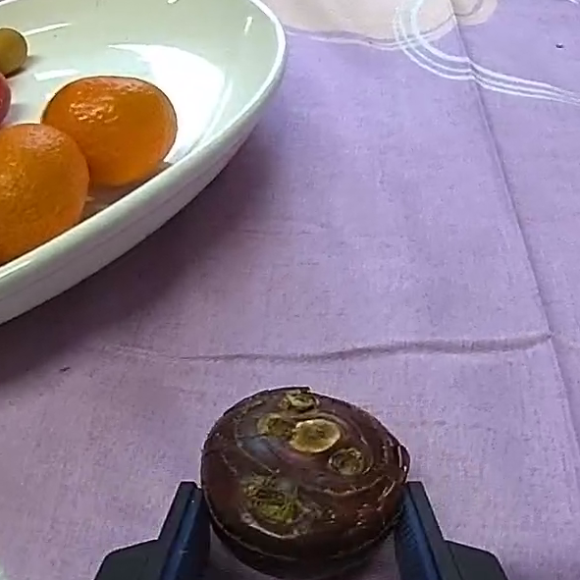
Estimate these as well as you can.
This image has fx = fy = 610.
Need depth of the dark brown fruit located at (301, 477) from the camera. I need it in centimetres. Around 10.9 cm.
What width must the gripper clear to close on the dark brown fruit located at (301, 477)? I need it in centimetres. Around 3.9 cm.
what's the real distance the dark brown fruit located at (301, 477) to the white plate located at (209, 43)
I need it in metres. Around 0.201 m.
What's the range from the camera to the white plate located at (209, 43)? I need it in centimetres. Around 23.3 cm.
